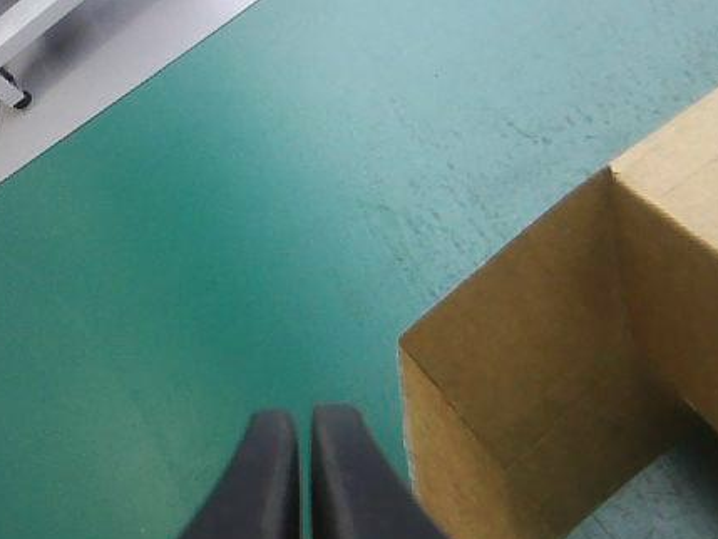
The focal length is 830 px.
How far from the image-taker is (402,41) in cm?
62.6

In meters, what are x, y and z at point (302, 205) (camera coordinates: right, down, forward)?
(-0.041, -0.047, 0.592)

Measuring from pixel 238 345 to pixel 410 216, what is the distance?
0.477ft

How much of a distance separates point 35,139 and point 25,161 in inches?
2.48

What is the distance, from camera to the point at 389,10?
2.111ft

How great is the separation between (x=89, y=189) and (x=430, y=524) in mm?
648

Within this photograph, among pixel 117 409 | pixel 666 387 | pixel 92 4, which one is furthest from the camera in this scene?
pixel 92 4

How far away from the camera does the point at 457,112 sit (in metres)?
0.578

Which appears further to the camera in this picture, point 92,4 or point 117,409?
point 92,4

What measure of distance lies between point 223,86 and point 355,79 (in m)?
0.120

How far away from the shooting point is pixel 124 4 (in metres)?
2.155

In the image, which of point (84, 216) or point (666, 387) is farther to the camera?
point (84, 216)

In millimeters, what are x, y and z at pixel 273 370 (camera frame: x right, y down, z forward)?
(-56, 67, 541)

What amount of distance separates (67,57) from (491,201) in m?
1.902

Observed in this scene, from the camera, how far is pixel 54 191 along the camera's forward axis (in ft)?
2.284

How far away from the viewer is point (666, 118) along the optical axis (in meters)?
0.522

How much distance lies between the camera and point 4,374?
0.625 metres

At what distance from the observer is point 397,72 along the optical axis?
614 mm

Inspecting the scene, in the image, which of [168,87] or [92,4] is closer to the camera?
[168,87]

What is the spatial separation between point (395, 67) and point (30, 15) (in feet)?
5.376

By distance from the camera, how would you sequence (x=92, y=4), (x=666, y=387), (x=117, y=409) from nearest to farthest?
(x=666, y=387)
(x=117, y=409)
(x=92, y=4)

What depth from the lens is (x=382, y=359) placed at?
20.36 inches

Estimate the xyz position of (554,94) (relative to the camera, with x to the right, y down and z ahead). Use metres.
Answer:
(0.128, -0.116, 0.558)
